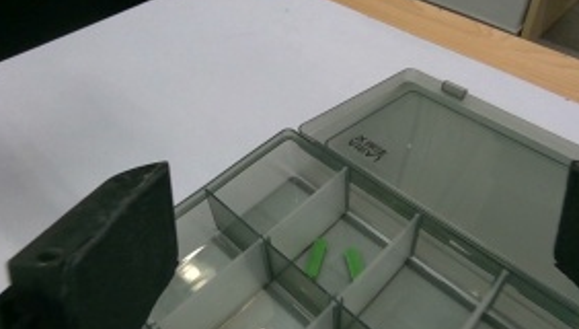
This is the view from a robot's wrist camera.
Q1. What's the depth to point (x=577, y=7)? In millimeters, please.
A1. 1590 mm

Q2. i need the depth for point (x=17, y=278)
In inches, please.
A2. 2.4 in

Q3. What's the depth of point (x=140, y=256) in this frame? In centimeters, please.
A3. 7.9 cm

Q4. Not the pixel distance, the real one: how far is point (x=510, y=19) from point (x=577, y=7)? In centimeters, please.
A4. 48.7 cm

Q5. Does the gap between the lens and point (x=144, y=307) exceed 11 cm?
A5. no

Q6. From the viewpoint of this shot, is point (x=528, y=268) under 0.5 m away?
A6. yes

